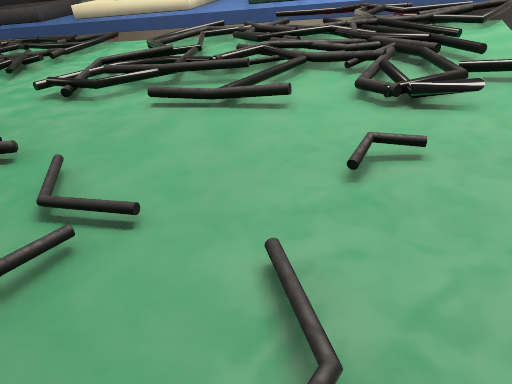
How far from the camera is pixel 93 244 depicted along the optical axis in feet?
0.769

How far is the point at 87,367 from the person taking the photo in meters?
0.161

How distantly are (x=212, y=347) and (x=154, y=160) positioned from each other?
19.8 cm

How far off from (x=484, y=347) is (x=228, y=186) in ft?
0.576

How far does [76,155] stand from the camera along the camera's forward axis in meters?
0.354

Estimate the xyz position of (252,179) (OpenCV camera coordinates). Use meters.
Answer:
(-0.002, -0.009, 0.281)

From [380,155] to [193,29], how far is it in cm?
66.6

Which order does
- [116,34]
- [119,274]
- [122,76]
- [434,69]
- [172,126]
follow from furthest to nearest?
1. [116,34]
2. [122,76]
3. [434,69]
4. [172,126]
5. [119,274]

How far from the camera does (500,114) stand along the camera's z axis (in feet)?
1.080

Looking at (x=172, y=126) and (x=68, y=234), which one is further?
(x=172, y=126)

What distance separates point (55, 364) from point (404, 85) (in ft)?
1.138

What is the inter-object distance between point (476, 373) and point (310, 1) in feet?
4.879

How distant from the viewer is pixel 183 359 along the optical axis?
0.159 meters

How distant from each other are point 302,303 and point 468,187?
0.486 feet

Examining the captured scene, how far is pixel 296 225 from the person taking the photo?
228 mm

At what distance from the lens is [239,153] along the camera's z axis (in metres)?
0.320

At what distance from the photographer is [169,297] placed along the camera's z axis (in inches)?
7.48

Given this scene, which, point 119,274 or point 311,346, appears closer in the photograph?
point 311,346

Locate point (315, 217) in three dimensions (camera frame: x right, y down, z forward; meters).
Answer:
(0.035, 0.015, 0.233)

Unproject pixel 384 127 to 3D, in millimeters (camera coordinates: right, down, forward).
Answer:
(107, -54, 332)

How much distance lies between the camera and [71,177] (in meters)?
0.316

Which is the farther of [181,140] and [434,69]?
[434,69]

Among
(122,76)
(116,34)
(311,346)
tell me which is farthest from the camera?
(116,34)
